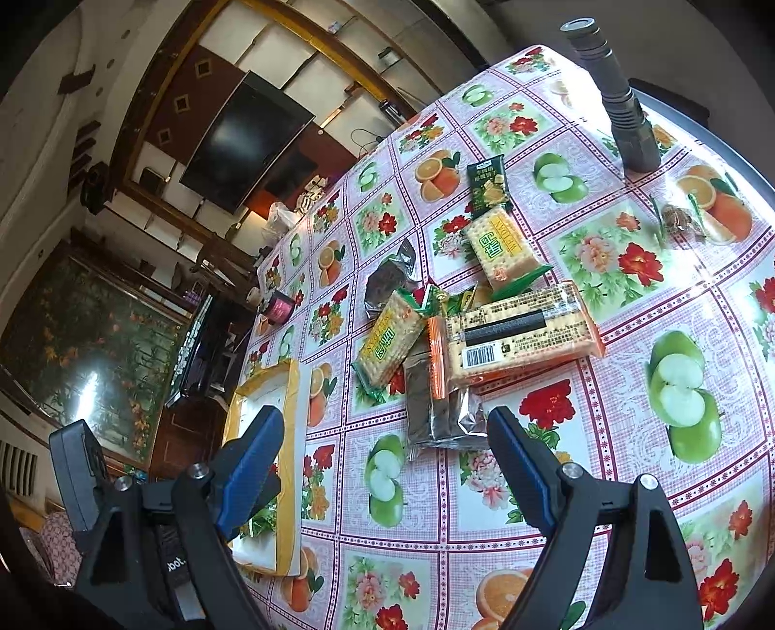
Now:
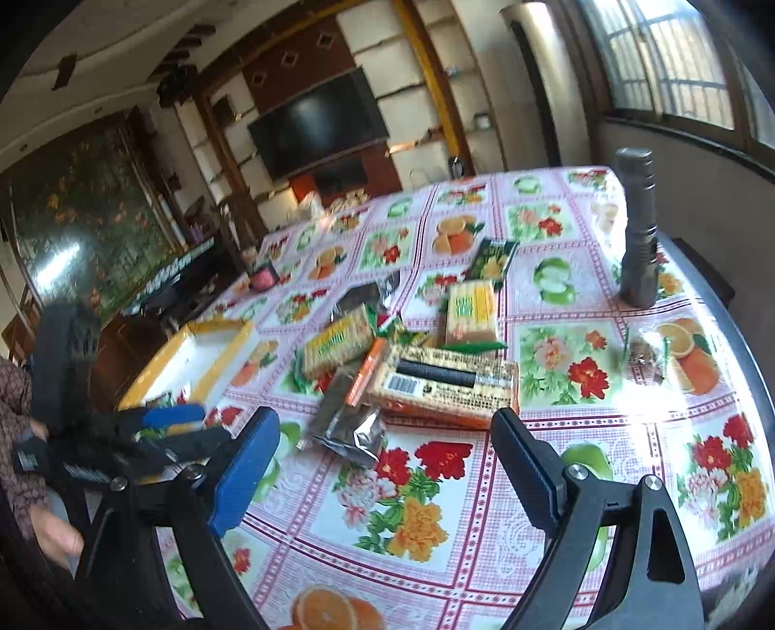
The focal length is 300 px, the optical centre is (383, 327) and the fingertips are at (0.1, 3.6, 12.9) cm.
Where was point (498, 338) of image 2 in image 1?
[539, 262]
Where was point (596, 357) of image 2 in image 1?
[637, 240]
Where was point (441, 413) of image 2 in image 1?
[529, 365]
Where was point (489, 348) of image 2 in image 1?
[536, 275]
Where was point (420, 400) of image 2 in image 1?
[505, 362]
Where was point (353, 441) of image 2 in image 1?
[460, 431]
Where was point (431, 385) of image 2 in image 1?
[506, 342]
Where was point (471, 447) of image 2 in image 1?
[568, 382]
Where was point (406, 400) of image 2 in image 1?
[492, 369]
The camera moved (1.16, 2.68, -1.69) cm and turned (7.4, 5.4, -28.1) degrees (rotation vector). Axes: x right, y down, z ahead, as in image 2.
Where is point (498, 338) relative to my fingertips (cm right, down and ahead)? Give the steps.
In image 1: (539, 262)
Lens distortion: large, but it has little effect on this depth
Without the rotation = (539, 262) rotated by (-7.4, -5.4, 28.1) degrees = (508, 372)
Parallax in y = 372 - 338 = 34 px
Pixels from centre = 372 - 327 = 45 px
Depth = (focal length * move down - pixels from centre * move ahead) / parallax = (300 * 2.68 - 45 * (-1.69)) / 34 = (804 - (-76.05)) / 34 = 880.05 / 34 = 25.9 cm
Right of the camera: about 10.4 cm
Down from the camera: about 1.0 cm
From the fingertips = (right, down, depth) - fingertips = (10.4, 1.0, 25.9) - (0.1, 3.6, 12.9) = (10.3, -2.6, 13.0) cm
Between the fingers? no
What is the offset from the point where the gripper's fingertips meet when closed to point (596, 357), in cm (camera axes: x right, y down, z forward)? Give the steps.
In image 1: (637, 240)
Lens distortion: too large to triangulate
Depth: about 20.3 cm
Right of the camera: about 17.8 cm
Down from the camera: about 2.5 cm
From the fingertips = (right, down, depth) - fingertips = (17.8, 2.5, 20.3) - (0.1, 3.6, 12.9) = (17.7, -1.1, 7.4) cm
Between the fingers? no
